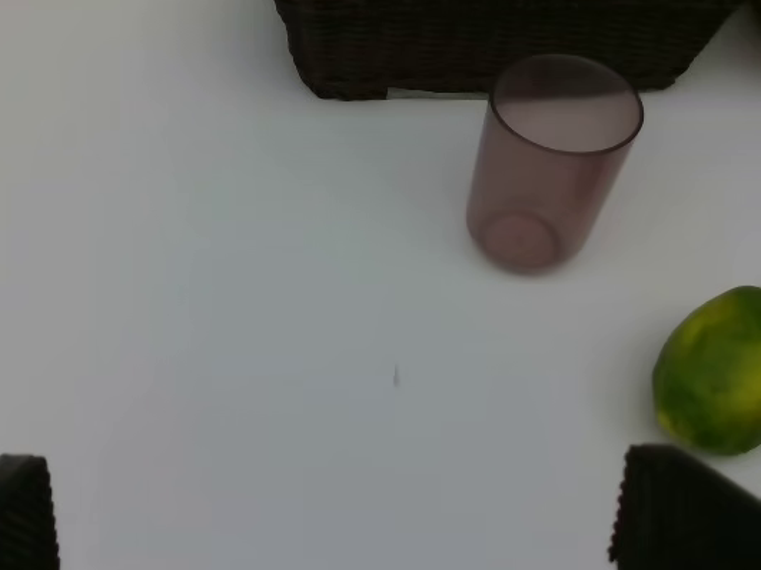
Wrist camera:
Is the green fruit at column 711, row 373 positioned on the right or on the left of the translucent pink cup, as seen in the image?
right
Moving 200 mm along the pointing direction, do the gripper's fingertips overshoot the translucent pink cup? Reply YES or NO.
NO
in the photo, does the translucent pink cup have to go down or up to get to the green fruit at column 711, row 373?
down
